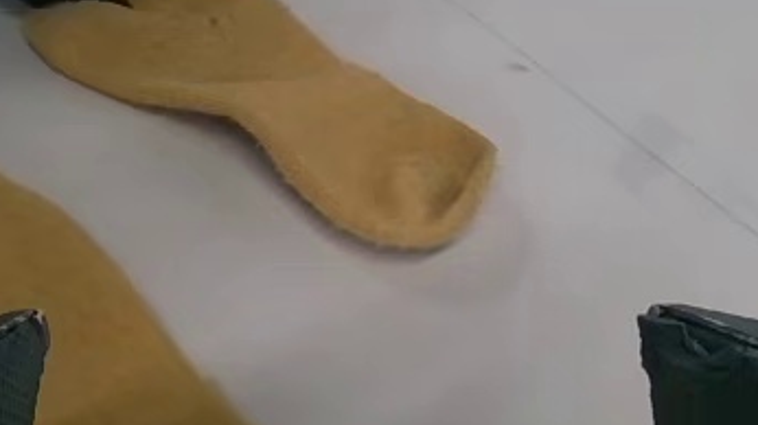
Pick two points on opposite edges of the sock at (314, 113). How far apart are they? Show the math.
Actual size ≈ 13.8 cm
Edges: (122, 7), (478, 204)
Size in pixels = sqrt((478 - 122)^2 + (204 - 7)^2) = 407 px
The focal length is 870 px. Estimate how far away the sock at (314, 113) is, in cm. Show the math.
Distance = focal length * actual size / size in pixels = 870 * 13.8 / 407 = 29.5 cm
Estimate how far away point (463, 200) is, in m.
0.272
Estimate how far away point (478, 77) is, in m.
0.327
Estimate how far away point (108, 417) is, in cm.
18.7
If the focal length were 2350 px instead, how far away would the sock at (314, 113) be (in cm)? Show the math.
Distance = focal length * actual size / size in pixels = 2350 * 13.8 / 407 = 79.7 cm
